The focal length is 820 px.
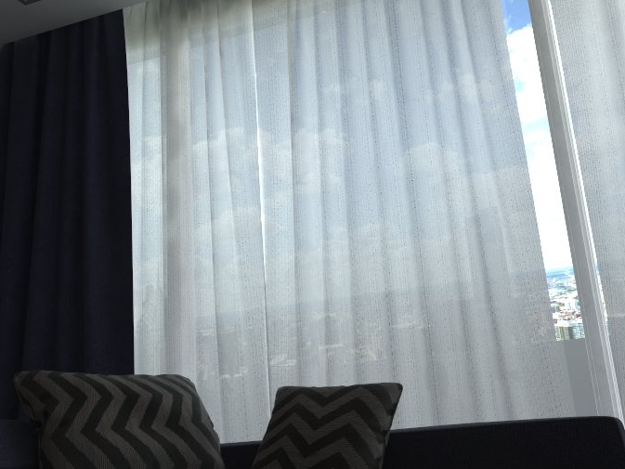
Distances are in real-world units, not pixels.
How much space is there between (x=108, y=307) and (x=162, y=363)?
344 millimetres

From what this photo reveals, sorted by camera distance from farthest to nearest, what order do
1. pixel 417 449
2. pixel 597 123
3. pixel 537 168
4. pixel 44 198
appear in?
pixel 44 198 > pixel 537 168 > pixel 597 123 > pixel 417 449

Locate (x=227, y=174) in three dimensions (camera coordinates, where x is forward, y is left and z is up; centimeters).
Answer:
(359, 37, 27)

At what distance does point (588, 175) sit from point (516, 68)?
610mm

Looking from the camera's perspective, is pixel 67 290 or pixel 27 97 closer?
pixel 67 290

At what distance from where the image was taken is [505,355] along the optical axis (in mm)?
2906

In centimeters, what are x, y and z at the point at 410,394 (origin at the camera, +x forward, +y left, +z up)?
(306, -36, -59)

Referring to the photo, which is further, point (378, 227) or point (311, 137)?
point (311, 137)

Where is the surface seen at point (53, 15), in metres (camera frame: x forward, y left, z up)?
(3.89, 1.24, 1.05)

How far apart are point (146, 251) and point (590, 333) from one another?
1.87m

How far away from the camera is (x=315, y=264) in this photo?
3328 millimetres

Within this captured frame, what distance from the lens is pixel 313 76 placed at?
355cm

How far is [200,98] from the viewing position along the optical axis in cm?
372

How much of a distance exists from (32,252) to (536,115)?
2.28m

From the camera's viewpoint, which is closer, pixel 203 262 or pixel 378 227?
pixel 378 227

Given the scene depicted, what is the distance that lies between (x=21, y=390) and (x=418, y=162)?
65.8 inches

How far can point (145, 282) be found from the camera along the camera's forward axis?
11.8 feet

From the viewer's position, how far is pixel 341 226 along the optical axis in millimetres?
3342

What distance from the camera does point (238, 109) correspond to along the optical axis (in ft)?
11.9

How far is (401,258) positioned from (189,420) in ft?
3.71

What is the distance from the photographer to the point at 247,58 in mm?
3655

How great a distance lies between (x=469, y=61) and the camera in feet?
10.7

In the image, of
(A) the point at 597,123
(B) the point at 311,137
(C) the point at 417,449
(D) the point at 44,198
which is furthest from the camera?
(D) the point at 44,198
